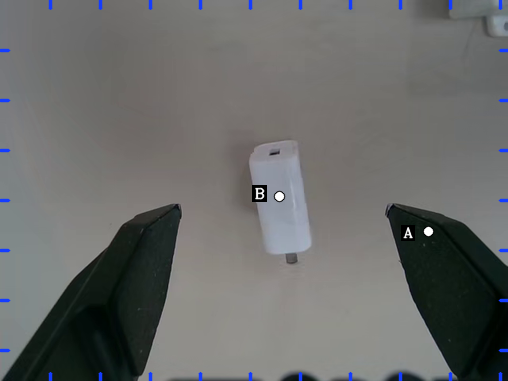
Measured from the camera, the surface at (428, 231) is 3.1 inches away.
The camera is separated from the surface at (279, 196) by 5.5 inches.
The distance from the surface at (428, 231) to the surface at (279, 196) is 2.7 inches.
